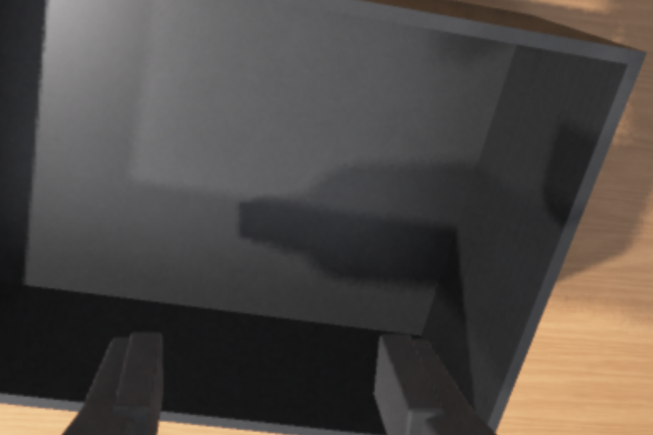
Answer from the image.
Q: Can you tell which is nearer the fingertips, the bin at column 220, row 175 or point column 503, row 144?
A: bin
